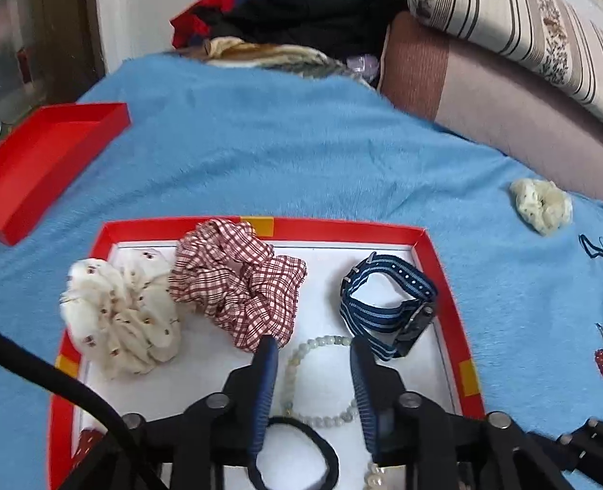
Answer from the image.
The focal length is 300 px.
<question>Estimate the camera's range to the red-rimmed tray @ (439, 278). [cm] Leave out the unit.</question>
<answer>20.9</answer>
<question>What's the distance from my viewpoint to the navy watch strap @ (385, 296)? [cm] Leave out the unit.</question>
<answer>21.3</answer>
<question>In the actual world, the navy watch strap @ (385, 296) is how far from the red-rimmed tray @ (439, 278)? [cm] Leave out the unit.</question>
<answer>4.4</answer>
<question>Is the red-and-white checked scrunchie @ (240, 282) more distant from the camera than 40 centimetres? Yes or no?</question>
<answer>No</answer>
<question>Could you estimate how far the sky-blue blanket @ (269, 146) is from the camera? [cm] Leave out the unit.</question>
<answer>31.2</answer>
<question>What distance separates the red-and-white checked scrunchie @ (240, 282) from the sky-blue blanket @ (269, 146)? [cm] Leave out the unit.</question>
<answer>18.8</answer>
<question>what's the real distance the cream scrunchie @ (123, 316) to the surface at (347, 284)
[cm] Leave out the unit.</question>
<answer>14.4</answer>
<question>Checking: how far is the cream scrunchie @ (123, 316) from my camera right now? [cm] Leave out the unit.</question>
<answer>15.1</answer>
